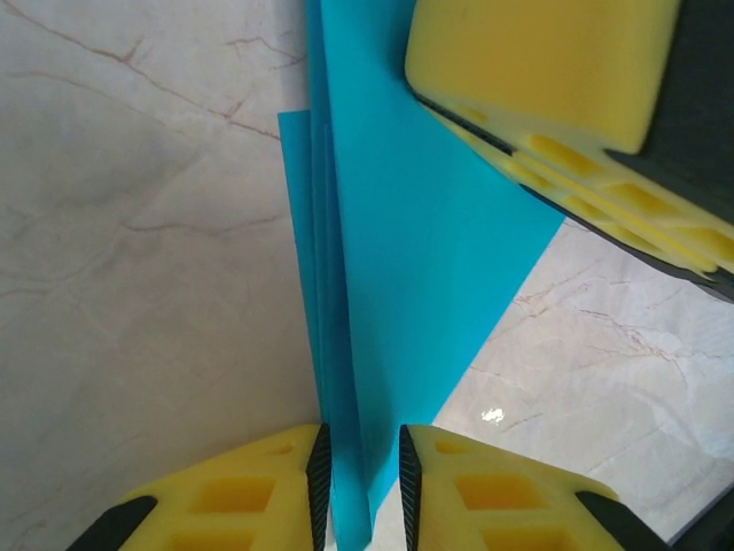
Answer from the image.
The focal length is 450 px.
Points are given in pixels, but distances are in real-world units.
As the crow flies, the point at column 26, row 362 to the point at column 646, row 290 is 0.17 meters.
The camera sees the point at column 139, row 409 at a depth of 0.07 meters.
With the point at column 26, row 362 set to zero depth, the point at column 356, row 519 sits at 0.04 meters.
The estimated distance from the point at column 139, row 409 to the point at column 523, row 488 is 0.06 meters.
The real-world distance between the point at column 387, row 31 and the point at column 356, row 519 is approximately 0.10 meters.
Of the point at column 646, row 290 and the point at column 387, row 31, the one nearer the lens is the point at column 387, row 31.
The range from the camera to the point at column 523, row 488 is 0.07 meters.
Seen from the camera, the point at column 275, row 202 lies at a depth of 0.07 meters.
